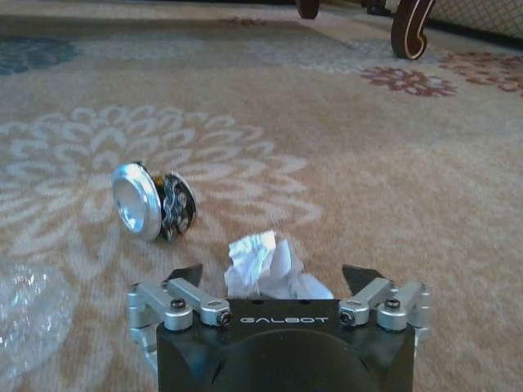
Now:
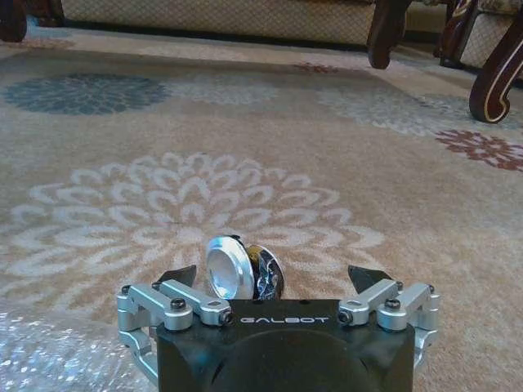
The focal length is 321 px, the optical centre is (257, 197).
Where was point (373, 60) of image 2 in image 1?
[301, 11]
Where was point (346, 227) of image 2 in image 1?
[269, 157]
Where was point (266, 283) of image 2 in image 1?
[173, 202]
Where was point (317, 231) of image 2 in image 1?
[239, 163]
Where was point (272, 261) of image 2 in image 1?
[179, 183]
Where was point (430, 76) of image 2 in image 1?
[357, 23]
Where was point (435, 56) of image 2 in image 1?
[363, 6]
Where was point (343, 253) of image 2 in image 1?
[266, 179]
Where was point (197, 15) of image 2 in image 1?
out of view
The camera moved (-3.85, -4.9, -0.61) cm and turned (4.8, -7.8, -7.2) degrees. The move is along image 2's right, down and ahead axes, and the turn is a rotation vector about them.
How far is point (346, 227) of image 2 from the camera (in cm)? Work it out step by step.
Same point in image 1: (269, 157)
Lens distortion: small
Without the rotation = (269, 157) rotated by (-4.8, 7.8, 7.2) degrees = (316, 188)
Parallax in y = 188 - 227 = -39 px
Pixels from centre = 188 - 197 = -9 px
Depth = (focal length × move down - pixels from centre × move ahead) / parallax = (321 × (-4.9) - (-9) × (-0.61)) / (-39) = (-1572.9 - 5.49) / (-39) = -1578.39 / (-39) = 40.5 cm
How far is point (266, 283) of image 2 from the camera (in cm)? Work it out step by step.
Same point in image 1: (173, 202)
Lens distortion: small
Without the rotation = (173, 202) rotated by (-4.8, 7.8, 7.2) degrees = (216, 221)
Parallax in y = 221 - 283 = -62 px
Pixels from centre = 221 - 197 = 24 px
Depth = (focal length × move down - pixels from centre × move ahead) / parallax = (321 × (-4.9) - 24 × (-0.61)) / (-62) = (-1572.9 - (-14.64)) / (-62) = -1558.26 / (-62) = 25.1 cm
